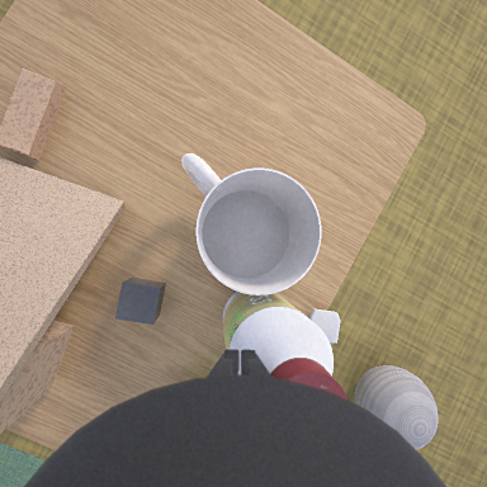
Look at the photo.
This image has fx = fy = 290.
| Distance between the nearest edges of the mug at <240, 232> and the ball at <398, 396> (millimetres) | 107 mm |
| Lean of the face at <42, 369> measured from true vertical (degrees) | 0 deg |
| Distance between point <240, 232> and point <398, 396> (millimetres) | 162 mm |
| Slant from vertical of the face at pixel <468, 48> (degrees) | 90 deg |
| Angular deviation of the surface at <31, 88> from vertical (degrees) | 90 deg |
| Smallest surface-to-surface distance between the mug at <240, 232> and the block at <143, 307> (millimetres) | 37 mm |
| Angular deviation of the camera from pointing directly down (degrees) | 6 deg |
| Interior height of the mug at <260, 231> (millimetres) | 65 mm |
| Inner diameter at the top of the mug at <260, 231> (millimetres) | 70 mm |
